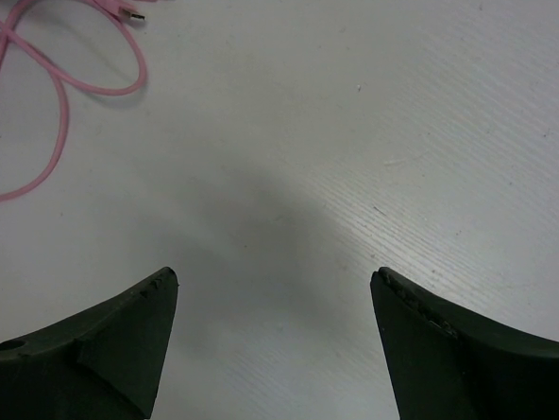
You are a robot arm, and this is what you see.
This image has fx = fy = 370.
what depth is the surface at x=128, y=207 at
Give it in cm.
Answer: 26.0
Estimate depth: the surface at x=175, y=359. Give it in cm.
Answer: 25.5
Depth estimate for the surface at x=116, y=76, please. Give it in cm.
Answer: 26.3
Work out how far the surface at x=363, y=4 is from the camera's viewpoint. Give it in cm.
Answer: 24.9
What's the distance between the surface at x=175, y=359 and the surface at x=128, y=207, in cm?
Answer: 11.1
